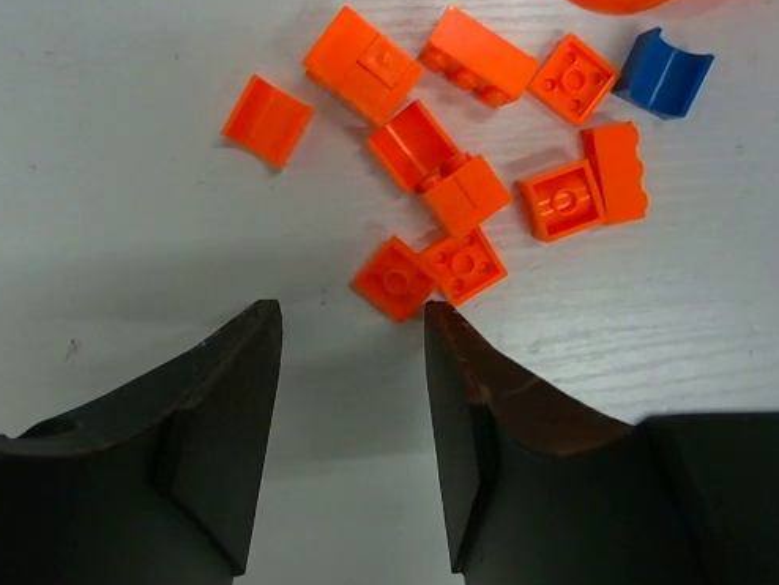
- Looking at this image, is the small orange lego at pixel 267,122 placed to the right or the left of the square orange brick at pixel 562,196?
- Left.
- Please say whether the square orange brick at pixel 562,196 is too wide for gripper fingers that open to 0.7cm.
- Yes.
